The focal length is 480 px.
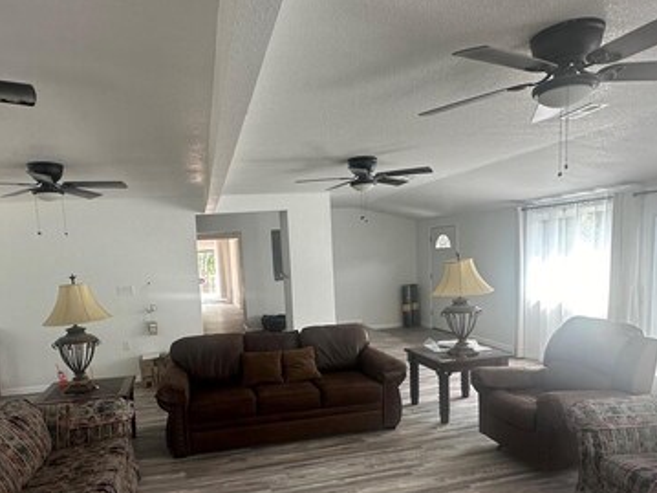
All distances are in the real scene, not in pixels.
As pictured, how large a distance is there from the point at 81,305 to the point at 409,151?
9.63 feet

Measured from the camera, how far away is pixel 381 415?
158 inches

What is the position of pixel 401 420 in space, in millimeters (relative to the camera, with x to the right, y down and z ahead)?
(656, 1605, 4263)

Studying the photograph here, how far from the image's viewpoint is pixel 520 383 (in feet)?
12.4

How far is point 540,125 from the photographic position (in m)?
3.61

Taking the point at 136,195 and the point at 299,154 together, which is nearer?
the point at 299,154

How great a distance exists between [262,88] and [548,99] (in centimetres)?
132

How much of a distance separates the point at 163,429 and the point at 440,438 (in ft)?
8.22

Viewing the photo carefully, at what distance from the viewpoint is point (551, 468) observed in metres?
3.22

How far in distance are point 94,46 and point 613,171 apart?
4608mm

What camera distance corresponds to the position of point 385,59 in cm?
231

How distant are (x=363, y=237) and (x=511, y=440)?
20.7ft

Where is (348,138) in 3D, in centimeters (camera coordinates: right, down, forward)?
(12, -74, 364)

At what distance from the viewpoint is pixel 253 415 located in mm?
3715

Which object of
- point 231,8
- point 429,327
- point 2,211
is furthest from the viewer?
point 429,327

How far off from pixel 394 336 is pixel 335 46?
275 inches

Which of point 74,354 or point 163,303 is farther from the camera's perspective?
point 163,303

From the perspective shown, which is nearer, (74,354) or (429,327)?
(74,354)

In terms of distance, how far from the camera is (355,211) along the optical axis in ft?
30.8

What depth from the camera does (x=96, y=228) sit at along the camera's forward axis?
583cm

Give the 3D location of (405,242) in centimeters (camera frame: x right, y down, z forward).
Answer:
(147, 1, 978)

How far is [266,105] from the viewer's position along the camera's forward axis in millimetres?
2803

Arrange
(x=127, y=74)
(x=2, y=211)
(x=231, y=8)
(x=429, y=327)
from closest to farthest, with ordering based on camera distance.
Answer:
(x=231, y=8) → (x=127, y=74) → (x=2, y=211) → (x=429, y=327)
